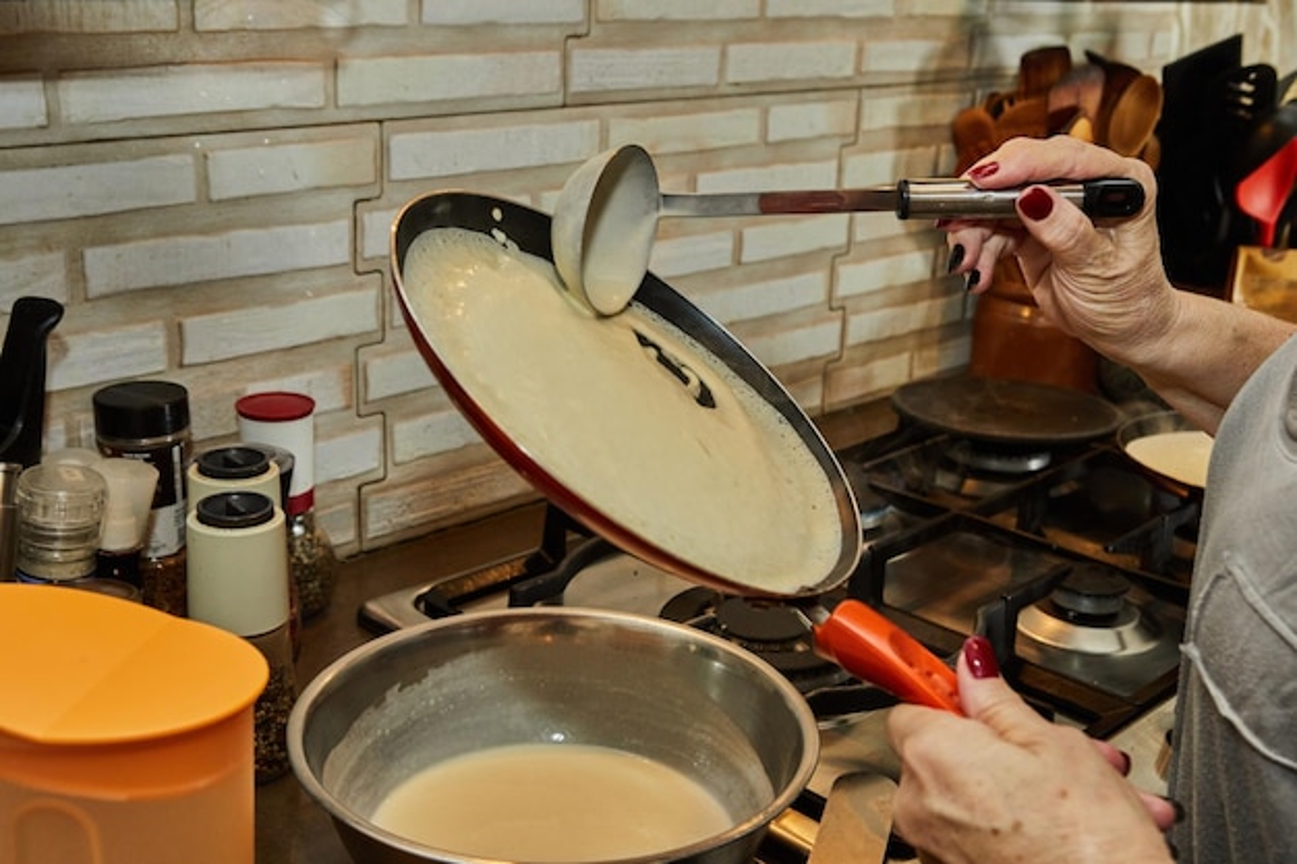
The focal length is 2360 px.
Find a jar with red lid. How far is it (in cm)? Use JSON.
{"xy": [301, 490], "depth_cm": 144.4}
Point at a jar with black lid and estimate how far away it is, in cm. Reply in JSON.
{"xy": [166, 452], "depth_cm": 134.1}
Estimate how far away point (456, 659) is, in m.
1.310
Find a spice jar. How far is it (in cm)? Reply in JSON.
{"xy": [247, 601], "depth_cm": 127.4}
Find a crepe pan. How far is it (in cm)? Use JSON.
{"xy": [591, 506], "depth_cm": 112.5}
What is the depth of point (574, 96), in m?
1.654
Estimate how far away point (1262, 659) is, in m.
1.064
